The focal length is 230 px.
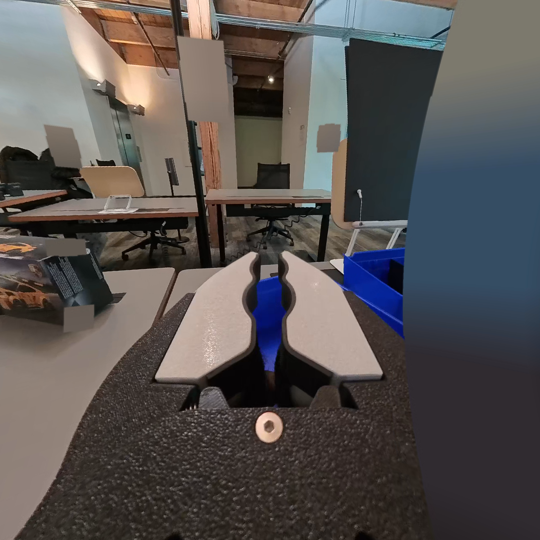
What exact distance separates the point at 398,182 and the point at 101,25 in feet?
22.004

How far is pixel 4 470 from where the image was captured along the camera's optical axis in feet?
0.765

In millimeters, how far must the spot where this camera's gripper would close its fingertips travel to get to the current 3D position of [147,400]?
101

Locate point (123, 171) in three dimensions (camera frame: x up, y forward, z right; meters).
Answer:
(0.673, 1.543, -0.999)

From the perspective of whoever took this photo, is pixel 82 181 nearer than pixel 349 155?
No

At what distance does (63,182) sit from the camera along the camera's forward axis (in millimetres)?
3106

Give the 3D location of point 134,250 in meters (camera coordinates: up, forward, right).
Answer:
(0.235, 2.768, -1.654)

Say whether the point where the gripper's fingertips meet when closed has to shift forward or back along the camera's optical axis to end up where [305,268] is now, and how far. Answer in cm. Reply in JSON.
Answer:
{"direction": "back", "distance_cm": 3.4}

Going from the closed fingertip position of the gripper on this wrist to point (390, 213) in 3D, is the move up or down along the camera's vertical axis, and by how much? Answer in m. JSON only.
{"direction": "up", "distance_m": 0.153}

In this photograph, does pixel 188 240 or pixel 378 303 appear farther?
pixel 188 240

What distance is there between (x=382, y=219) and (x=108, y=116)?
556.4 centimetres

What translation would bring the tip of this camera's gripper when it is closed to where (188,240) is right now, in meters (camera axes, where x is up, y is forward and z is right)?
(0.396, 3.008, -1.136)

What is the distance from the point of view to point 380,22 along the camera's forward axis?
12.498 feet

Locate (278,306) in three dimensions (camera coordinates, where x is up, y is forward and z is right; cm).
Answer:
(-7.3, 44.9, 1.7)

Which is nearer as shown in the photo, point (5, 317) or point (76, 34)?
point (5, 317)

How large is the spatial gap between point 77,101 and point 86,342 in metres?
4.912

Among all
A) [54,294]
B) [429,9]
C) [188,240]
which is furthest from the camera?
[429,9]

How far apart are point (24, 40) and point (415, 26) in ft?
19.824

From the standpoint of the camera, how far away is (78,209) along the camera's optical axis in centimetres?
165.6

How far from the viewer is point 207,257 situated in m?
1.684

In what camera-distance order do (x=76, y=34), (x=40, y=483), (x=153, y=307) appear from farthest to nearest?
(x=76, y=34), (x=153, y=307), (x=40, y=483)

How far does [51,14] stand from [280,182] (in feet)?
12.689

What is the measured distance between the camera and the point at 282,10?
3.978 metres

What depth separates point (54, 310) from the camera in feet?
1.371

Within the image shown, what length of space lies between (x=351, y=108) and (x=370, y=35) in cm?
484.2

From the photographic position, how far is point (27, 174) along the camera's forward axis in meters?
2.708

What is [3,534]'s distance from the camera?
0.632 feet
